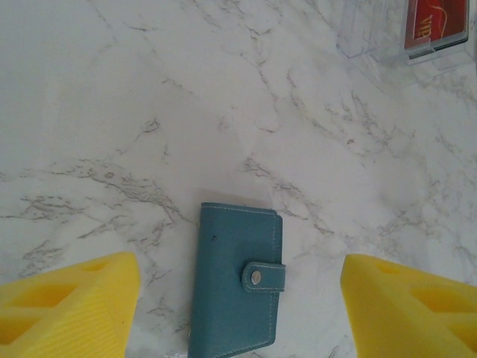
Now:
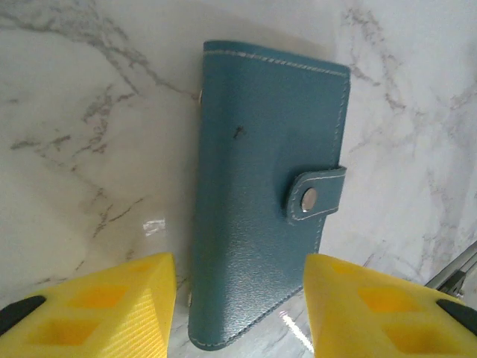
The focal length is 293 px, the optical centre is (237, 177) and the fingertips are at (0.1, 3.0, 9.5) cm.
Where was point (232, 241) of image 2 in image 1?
[211, 294]
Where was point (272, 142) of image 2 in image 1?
[232, 244]
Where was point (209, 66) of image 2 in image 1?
[202, 212]
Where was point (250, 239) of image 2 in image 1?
[222, 295]
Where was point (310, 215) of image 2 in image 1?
[259, 287]
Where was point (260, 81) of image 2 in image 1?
[224, 217]
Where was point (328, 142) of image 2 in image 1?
[268, 248]
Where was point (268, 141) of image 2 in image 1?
[230, 243]
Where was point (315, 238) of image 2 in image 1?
[269, 309]
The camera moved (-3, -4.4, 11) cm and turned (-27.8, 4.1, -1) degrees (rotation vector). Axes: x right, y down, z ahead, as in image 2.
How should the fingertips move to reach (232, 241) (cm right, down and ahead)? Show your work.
Same point in image 1: (211, 294)
Lens distortion: small
With the camera's turn undone = (211, 294) rotated by (27.8, -4.1, 1) degrees = (191, 146)
Parallax in y = 146 - 241 = -95 px
Pixels from centre = 146 - 177 = -31 px
Depth = (focal length · move down - pixels from centre · move ahead) / parallax = (293 · (-4.4) - (-31) · 11) / (-95) = (-1289.2 - (-341)) / (-95) = -948.2 / (-95) = 10.0 cm
Right of the camera = (x - centre x) · depth / focal length = (232 - 237) · 10.0 / 293 = -0.2 cm
Down from the camera = (y - centre y) · depth / focal length = (241 - 177) · 10.0 / 293 = 2.2 cm
Offset = (right, down, depth) - fingertips = (-0.2, 2.2, 10.0) - (0.1, 3.0, 9.5) = (-0.3, -0.8, 0.5) cm
Between the fingers? maybe
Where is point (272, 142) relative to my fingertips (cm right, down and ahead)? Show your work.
Same point in image 1: (232, 244)
Lens distortion: small
With the camera's turn undone = (232, 244) rotated by (27.8, -4.1, 1) degrees = (210, 99)
Parallax in x = 210 - 272 = -62 px
Pixels from centre = 210 - 237 = -27 px
Depth = (focal length · move right - pixels from centre · move ahead) / parallax = (293 · (-3) - (-27) · 11) / (-62) = (-879 - (-297)) / (-62) = -582 / (-62) = 9.4 cm
Right of the camera = (x - centre x) · depth / focal length = (272 - 237) · 9.4 / 293 = 1.1 cm
Down from the camera = (y - centre y) · depth / focal length = (142 - 177) · 9.4 / 293 = -1.1 cm
Offset = (right, down, depth) - fingertips = (1.1, -1.1, 9.4) - (0.1, 3.0, 9.5) = (1.0, -4.1, -0.1) cm
Between the fingers? no
